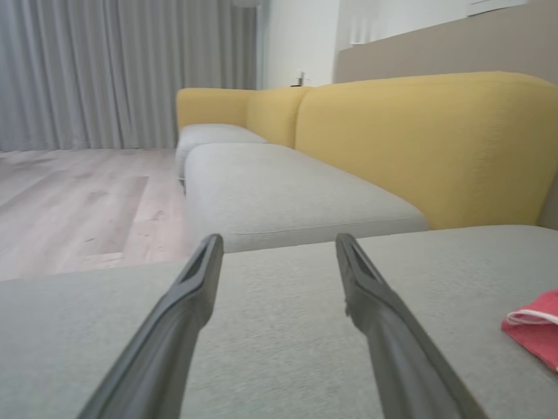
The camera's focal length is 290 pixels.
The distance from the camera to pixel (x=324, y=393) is 193 mm.
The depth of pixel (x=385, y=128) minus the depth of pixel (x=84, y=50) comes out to -1954 mm.
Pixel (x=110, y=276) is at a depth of 337 mm.
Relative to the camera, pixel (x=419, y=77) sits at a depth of 863 mm.
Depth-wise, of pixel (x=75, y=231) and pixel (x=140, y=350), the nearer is pixel (x=140, y=350).
